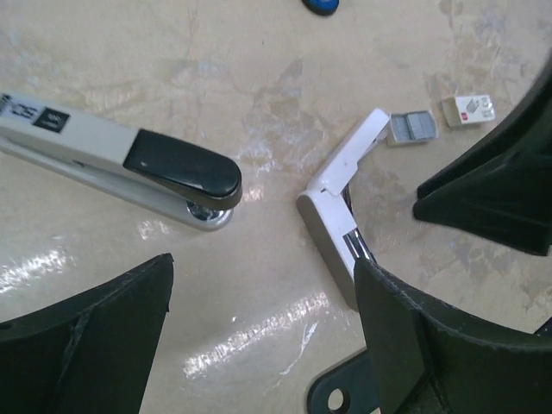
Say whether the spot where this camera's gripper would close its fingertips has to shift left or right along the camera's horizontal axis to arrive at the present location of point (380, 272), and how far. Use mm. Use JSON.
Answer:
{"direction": "right", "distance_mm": 43}

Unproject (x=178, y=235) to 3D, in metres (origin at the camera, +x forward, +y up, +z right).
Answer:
(0.236, -0.018, -0.072)

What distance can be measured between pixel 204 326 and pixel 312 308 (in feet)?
0.27

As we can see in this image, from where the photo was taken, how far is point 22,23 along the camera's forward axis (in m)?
0.23

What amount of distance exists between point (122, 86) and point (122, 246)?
0.379ft

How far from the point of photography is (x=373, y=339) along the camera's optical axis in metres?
0.12

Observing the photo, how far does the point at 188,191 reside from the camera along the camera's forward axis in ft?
0.61

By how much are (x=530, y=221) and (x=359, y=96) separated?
187mm

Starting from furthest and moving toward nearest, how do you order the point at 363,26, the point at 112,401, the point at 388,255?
the point at 363,26 > the point at 388,255 > the point at 112,401

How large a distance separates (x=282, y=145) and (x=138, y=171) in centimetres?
13.1

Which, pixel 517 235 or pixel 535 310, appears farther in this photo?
pixel 535 310

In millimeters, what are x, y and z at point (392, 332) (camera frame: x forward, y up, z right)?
(100, -37, 33)

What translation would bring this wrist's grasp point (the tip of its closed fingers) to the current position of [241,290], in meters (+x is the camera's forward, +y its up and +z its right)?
(0.096, -0.034, -0.021)

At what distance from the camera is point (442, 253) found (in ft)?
1.06

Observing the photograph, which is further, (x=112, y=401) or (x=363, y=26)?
(x=363, y=26)

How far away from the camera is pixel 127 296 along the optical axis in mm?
102

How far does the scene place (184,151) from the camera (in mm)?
186

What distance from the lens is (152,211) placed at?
0.762ft

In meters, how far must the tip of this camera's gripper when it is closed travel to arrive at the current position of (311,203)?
0.11

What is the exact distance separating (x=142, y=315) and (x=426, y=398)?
8.9 cm

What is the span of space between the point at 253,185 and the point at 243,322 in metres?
0.10

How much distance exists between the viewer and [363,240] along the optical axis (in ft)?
0.87

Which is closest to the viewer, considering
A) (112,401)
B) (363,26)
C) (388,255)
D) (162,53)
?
(112,401)

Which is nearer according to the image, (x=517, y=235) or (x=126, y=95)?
(x=517, y=235)

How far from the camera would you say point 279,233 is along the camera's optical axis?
264 millimetres

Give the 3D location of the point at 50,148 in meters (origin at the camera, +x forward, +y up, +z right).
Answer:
(0.191, 0.035, -0.133)

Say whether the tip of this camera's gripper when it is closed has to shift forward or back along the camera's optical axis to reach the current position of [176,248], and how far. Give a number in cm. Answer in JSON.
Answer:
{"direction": "forward", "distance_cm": 8.5}
